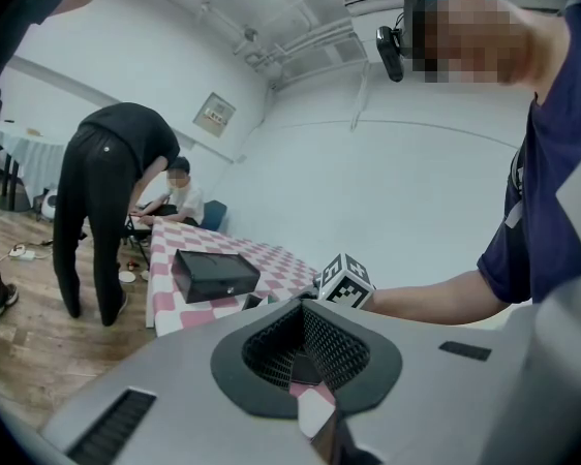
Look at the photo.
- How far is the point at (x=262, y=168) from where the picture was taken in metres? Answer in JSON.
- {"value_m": 1.87}
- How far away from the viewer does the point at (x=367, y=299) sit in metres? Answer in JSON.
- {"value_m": 0.22}
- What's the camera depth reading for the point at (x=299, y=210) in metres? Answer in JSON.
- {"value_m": 1.38}
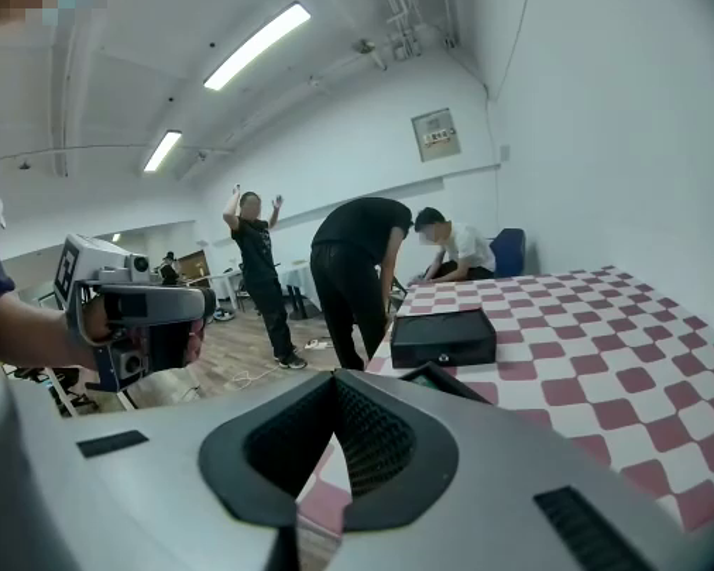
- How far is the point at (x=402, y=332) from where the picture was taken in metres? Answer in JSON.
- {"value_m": 0.55}
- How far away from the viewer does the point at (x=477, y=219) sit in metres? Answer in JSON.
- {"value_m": 2.19}
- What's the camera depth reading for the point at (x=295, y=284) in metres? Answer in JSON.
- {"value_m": 2.86}
